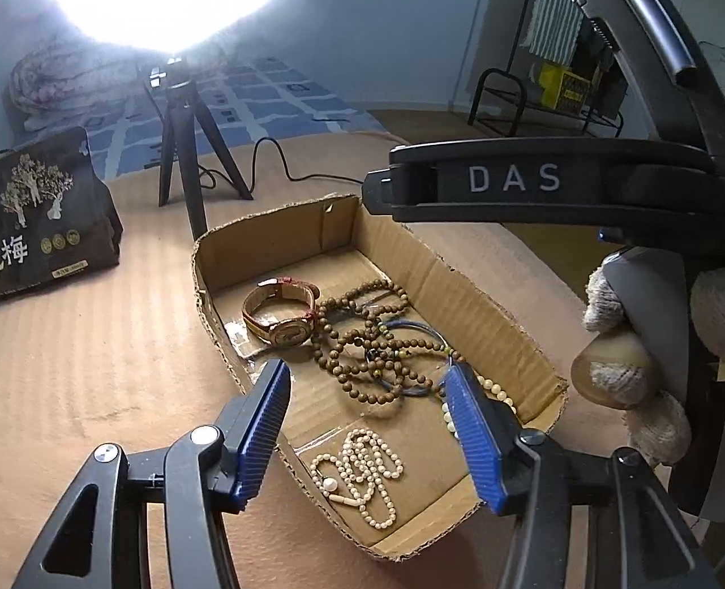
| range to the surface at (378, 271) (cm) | 34 |
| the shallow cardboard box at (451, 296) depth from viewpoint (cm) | 28 |
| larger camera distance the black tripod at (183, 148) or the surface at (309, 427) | black tripod at (183, 148) |
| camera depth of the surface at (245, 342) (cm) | 26 |
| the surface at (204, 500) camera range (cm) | 6 |
